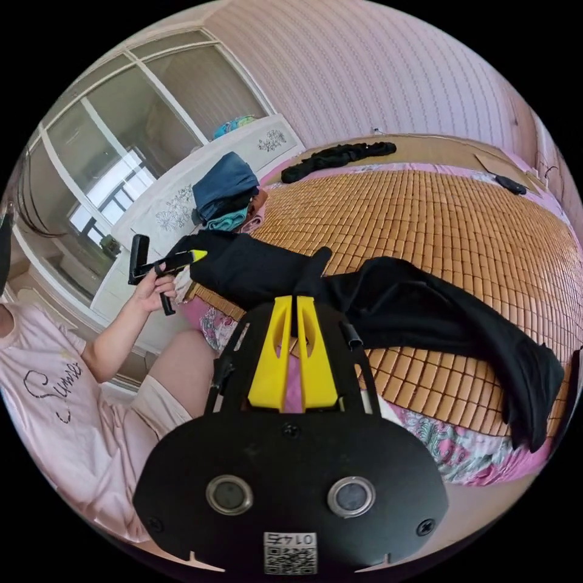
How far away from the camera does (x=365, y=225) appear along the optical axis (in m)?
0.456

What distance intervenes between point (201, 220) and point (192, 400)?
711 millimetres

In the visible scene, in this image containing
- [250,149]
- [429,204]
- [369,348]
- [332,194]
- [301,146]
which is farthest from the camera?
[301,146]

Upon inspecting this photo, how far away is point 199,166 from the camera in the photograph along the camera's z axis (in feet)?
2.928

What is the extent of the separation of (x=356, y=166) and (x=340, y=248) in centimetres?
68.2

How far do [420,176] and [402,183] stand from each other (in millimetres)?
114

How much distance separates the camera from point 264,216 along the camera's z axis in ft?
2.414

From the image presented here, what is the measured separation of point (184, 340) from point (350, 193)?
815 mm

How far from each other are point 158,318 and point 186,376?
1.047 meters

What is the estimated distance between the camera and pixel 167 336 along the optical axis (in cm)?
117.7

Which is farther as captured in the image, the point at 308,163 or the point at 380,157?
the point at 308,163

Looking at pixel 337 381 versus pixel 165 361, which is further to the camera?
pixel 165 361

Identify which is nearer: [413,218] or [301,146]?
[413,218]

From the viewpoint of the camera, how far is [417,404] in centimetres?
19.3

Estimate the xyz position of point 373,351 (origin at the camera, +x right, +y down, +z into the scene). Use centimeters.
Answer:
(14.3, 9.5, 27.8)

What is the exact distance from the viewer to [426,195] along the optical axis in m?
0.408

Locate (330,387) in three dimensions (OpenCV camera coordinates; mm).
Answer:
(15, 36, 62)

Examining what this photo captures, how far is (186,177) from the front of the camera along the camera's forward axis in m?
0.861

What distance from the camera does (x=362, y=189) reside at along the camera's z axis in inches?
22.37

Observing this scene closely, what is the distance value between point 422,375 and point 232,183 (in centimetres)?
83.6

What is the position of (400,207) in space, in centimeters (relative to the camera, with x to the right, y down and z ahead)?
(33.3, -28.0, 42.7)

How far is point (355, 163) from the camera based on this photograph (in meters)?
0.762

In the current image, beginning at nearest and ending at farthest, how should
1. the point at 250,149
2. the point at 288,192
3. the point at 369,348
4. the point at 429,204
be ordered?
1. the point at 369,348
2. the point at 429,204
3. the point at 288,192
4. the point at 250,149
